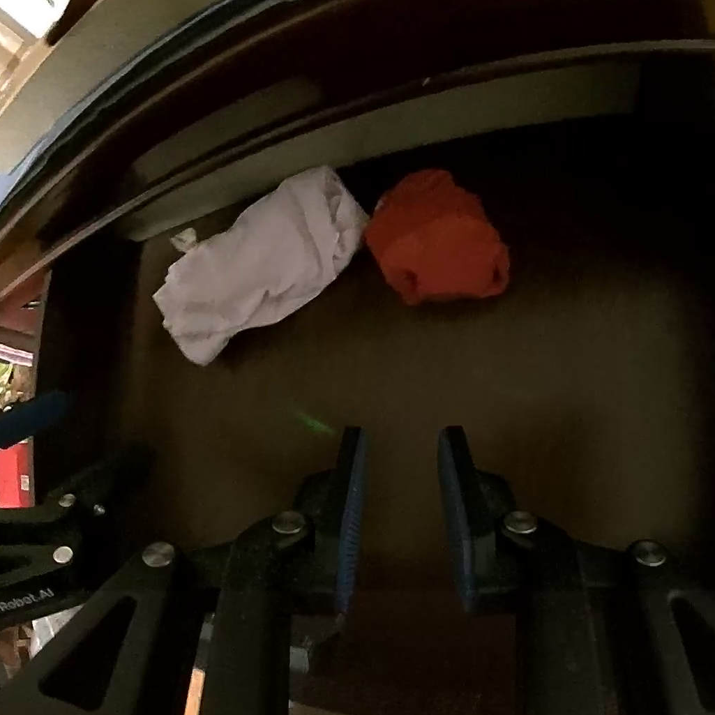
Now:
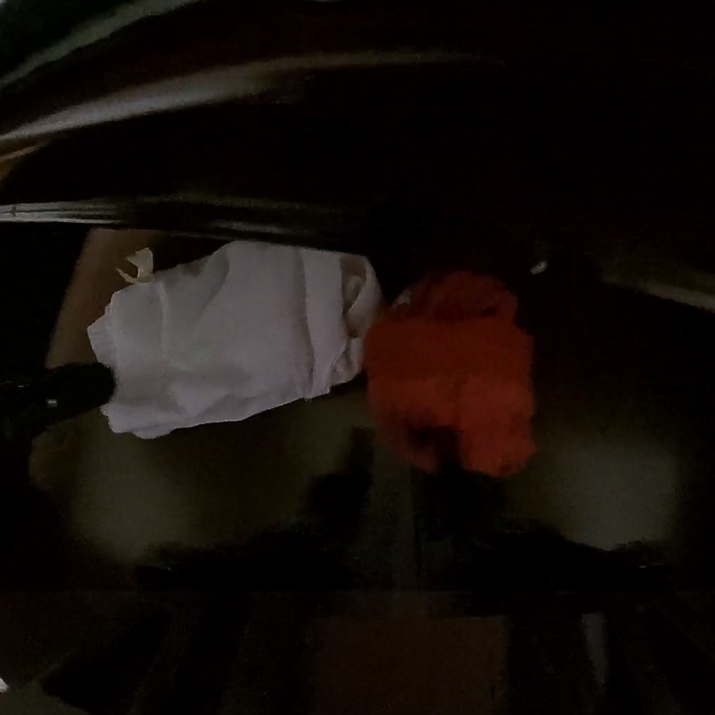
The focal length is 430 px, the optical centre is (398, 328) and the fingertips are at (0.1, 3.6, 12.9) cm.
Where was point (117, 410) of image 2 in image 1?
[186, 339]
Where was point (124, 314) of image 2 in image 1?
[179, 275]
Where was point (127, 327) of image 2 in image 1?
[183, 282]
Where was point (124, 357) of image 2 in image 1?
[184, 303]
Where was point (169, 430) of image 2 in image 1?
[227, 339]
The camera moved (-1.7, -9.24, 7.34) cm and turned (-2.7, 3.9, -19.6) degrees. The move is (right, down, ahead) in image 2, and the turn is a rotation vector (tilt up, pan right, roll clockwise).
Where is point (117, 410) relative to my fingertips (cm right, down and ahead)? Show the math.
Match in image 1: (186, 339)
Lens distortion: too large to triangulate
Estimated depth ≈ 15.1 cm
Right of the camera ≈ -11.9 cm
Down from the camera ≈ 3.5 cm
Offset = (right, down, depth) − fingertips = (-11.9, 3.5, 15.1) − (0.1, 3.6, 12.9) = (-12.0, -0.1, 2.2) cm
If I closed now, would that point be between the fingertips? no
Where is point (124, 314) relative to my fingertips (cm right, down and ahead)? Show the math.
Match in image 1: (179, 275)
Lens distortion: too large to triangulate
Estimated depth ≈ 15.5 cm
Right of the camera ≈ -11.6 cm
Down from the camera ≈ -0.6 cm
Offset = (right, down, depth) − fingertips = (-11.6, -0.6, 15.5) − (0.1, 3.6, 12.9) = (-11.7, -4.2, 2.6) cm
If I closed now, would that point be between the fingertips? no
